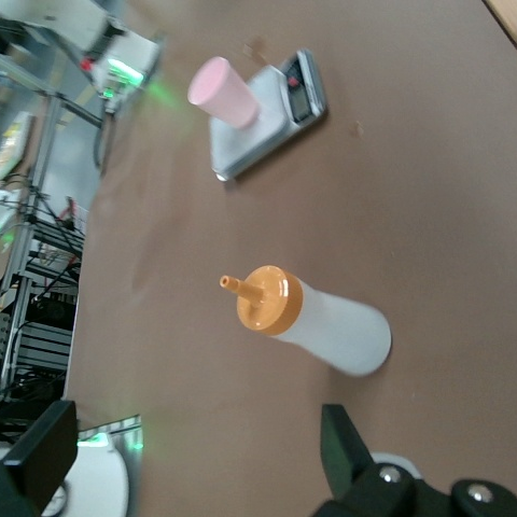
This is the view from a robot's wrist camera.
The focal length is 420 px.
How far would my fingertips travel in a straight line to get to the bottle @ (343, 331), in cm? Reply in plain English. Right now, the bottle @ (343, 331) is 23.2 centimetres from the gripper tips.
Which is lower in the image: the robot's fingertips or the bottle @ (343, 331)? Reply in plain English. In the image, the robot's fingertips appear lower than the bottle @ (343, 331).
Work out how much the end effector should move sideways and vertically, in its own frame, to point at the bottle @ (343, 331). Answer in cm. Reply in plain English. To line the gripper up with the bottle @ (343, 331) in its own frame, it should move 11.3 centimetres right and 2.7 centimetres down.
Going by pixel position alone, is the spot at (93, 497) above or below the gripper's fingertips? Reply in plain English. In the picture, the spot at (93, 497) is below the gripper's fingertips.
